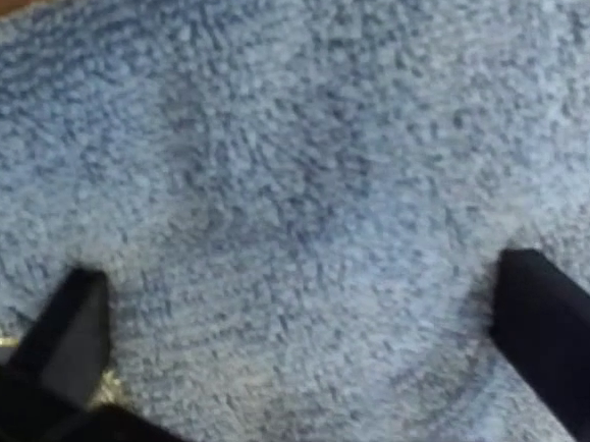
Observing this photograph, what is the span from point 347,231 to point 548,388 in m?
0.047

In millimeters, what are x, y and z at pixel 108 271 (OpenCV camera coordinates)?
(-37, 10, 146)

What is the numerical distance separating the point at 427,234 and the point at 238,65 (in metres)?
0.052

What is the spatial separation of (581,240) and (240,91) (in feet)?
0.258

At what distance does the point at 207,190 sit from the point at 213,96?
1.9 cm

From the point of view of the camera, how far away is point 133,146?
0.136m

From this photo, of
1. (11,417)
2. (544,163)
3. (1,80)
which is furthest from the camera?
(544,163)

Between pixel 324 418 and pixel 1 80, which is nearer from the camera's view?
pixel 1 80

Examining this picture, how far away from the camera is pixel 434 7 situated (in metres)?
0.133

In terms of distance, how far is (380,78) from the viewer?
0.137 meters

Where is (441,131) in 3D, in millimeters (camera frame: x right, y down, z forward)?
(26, -17, 144)

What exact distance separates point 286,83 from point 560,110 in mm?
50

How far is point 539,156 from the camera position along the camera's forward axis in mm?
150

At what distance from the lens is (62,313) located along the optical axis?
0.128 meters

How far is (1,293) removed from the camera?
5.64 inches

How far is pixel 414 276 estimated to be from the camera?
15.9 cm

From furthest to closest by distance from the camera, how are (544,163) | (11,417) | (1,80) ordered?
(544,163), (1,80), (11,417)

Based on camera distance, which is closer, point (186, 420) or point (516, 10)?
point (516, 10)

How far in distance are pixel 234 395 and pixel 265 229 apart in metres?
0.040

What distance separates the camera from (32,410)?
3.97 inches

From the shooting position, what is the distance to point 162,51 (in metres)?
0.129

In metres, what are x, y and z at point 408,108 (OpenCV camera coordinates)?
(0.020, -0.021, 0.141)

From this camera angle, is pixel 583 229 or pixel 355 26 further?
pixel 583 229
